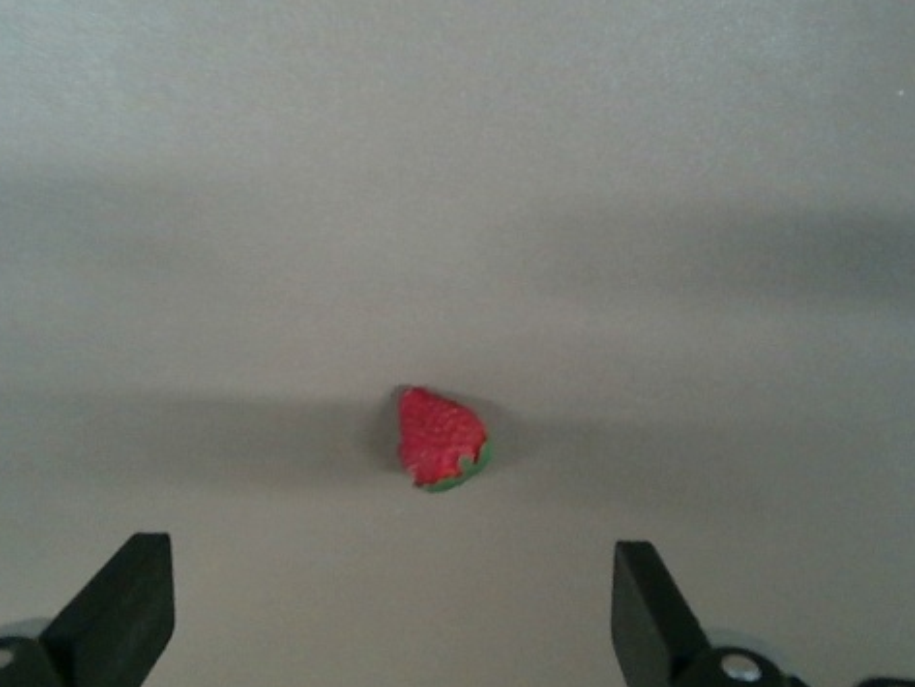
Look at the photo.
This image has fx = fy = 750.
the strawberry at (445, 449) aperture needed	2.9 centimetres
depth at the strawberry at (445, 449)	25.1 centimetres
